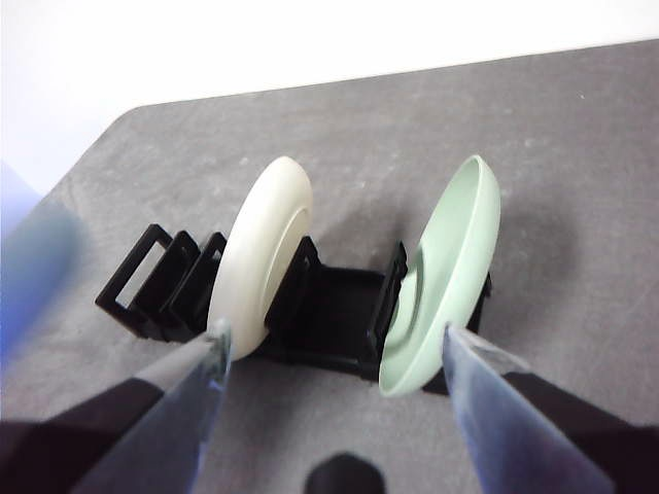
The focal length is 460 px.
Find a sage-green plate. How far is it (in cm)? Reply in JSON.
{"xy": [467, 239], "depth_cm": 27.4}
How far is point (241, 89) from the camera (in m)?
0.893
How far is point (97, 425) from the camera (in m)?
0.075
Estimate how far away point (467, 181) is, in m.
0.373
